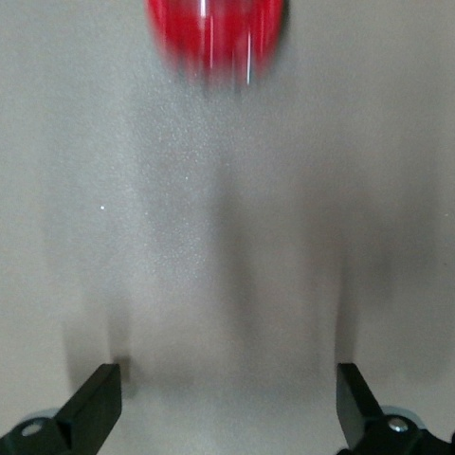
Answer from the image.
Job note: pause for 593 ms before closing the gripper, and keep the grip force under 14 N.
- Give the distance from the end effector fingertips to the point at (x=216, y=37). A rough figure will do.
- 136 millimeters
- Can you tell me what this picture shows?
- Two black gripper fingers reach in from the bottom corners over a plain greyish surface, with a blurry, shiny red object partly in view at the top.
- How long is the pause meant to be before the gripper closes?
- 593 ms
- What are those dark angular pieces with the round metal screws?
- They look like the two fingers of the gripper.
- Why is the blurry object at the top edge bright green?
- It's red, not green.
